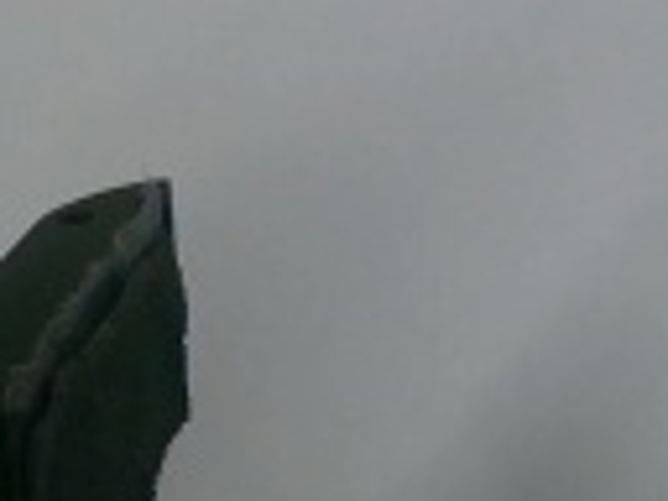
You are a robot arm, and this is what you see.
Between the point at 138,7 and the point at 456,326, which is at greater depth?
point at 138,7
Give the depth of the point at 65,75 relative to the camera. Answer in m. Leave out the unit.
0.207
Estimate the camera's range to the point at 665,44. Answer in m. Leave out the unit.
0.211
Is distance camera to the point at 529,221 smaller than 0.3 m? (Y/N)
Y
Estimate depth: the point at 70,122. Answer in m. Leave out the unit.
0.202
